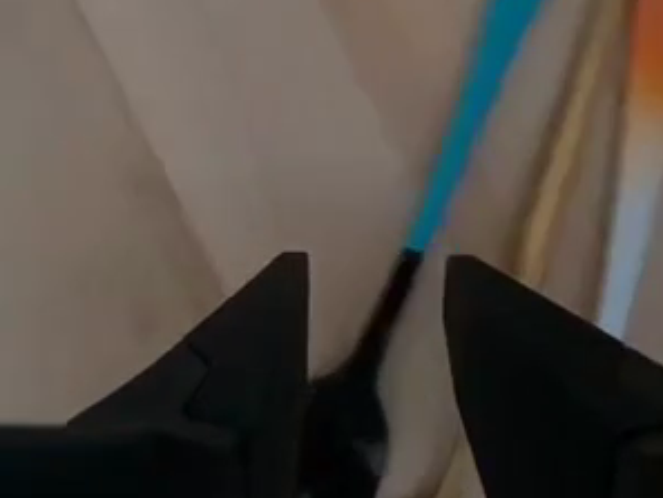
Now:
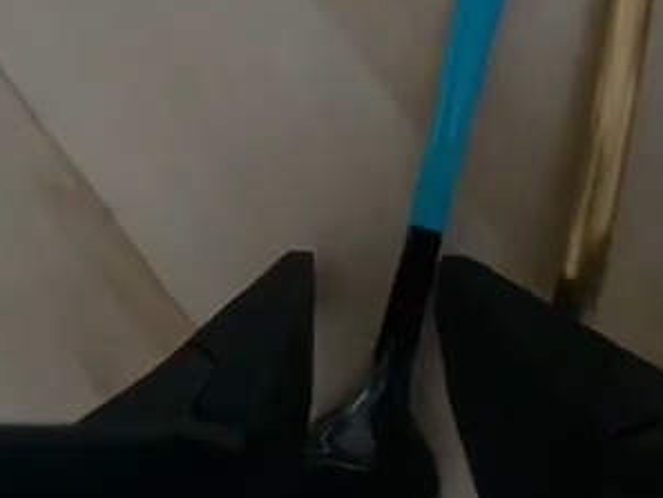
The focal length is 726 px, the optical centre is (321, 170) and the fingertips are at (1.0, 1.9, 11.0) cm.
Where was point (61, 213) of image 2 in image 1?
[138, 197]
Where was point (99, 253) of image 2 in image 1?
[162, 231]
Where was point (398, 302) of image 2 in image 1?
[388, 302]
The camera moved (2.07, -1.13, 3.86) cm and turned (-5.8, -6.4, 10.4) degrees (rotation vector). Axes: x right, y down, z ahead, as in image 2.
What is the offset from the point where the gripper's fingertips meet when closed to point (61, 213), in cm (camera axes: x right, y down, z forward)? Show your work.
Match in image 1: (138, 197)
Lens distortion: small
With the camera's turn undone = (138, 197) rotated by (5.8, 6.4, -10.4) degrees = (223, 149)
Parallax in x = 223 - 61 = 162 px
Pixels from centre = 223 - 321 = -98 px
Depth = (focal length * move right - pixels from centre * move ahead) / parallax = (726 * 2.07 - (-98) * 3.86) / 162 = (1502.82 - (-378.28)) / 162 = 1881.1 / 162 = 11.6 cm
Right of the camera = (x - centre x) * depth / focal length = (61 - 321) * 11.6 / 726 = -4.2 cm
Down from the camera = (y - centre y) * depth / focal length = (213 - 170) * 11.6 / 726 = 0.7 cm
From the fingertips = (right, down, depth) - fingertips = (-4.2, 0.7, 11.6) - (1.0, 1.9, 11.0) = (-5.2, -1.2, 0.6) cm
Between the fingers? no
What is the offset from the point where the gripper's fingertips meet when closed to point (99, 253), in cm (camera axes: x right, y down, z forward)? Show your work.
Match in image 1: (162, 231)
Lens distortion: small
With the camera's turn undone = (162, 231) rotated by (5.8, 6.4, -10.4) degrees = (252, 177)
Parallax in x = 252 - 99 = 153 px
Pixels from centre = 252 - 321 = -69 px
Depth = (focal length * move right - pixels from centre * move ahead) / parallax = (726 * 2.07 - (-69) * 3.86) / 153 = (1502.82 - (-266.34)) / 153 = 1769.16 / 153 = 11.6 cm
Right of the camera = (x - centre x) * depth / focal length = (99 - 321) * 11.6 / 726 = -3.5 cm
Down from the camera = (y - centre y) * depth / focal length = (253 - 170) * 11.6 / 726 = 1.3 cm
From the fingertips = (right, down, depth) - fingertips = (-3.5, 1.3, 11.6) - (1.0, 1.9, 11.0) = (-4.5, -0.6, 0.6) cm
Between the fingers? maybe
